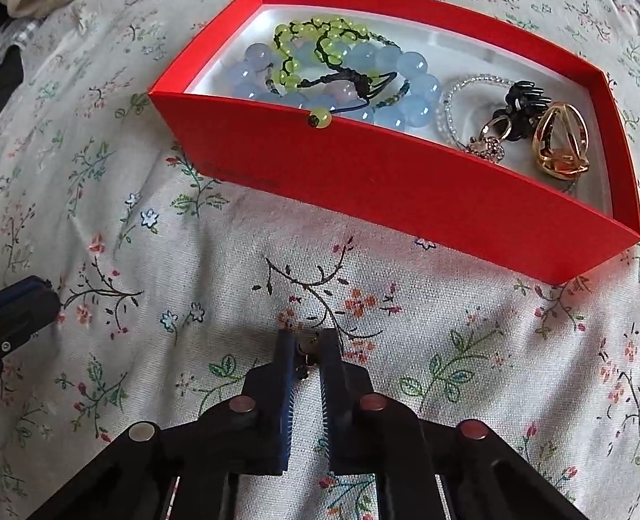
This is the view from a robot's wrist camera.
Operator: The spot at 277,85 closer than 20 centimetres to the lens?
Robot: yes
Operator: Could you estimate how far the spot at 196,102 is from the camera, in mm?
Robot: around 96 millimetres
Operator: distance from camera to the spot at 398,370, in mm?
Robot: around 116 millimetres
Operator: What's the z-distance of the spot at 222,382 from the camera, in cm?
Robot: around 12.0 centimetres
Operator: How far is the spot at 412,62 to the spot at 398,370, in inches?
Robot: around 4.6 inches
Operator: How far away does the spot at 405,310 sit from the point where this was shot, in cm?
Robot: around 12.0 centimetres
